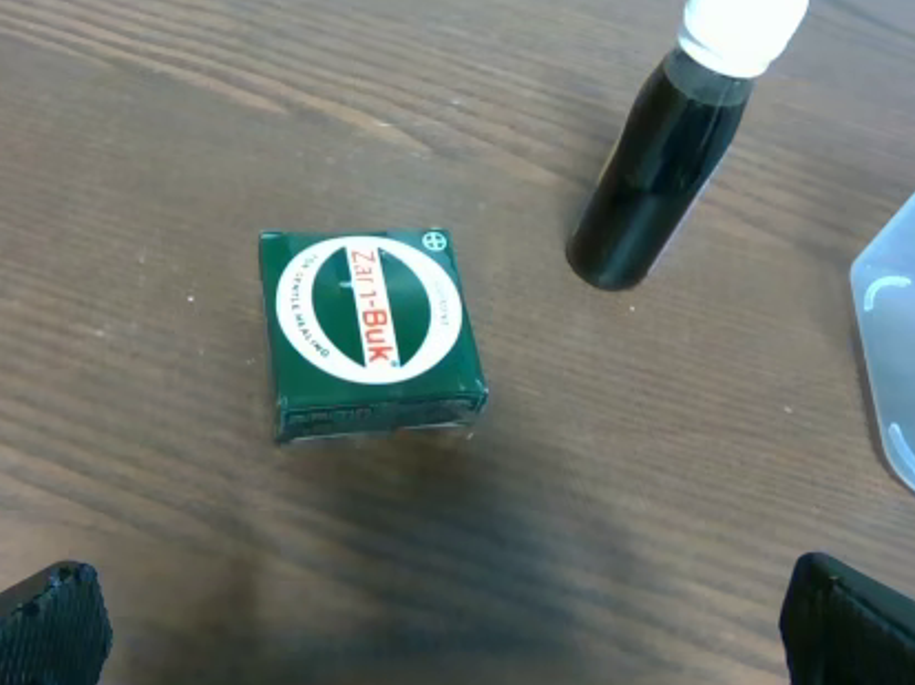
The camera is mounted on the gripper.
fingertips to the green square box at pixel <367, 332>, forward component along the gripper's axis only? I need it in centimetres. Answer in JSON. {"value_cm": 12.0}
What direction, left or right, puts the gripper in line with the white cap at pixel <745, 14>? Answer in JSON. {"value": "right"}
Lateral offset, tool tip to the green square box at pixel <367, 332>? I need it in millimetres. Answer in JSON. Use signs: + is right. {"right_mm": -16}
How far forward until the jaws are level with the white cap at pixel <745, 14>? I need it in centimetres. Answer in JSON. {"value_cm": 14.2}
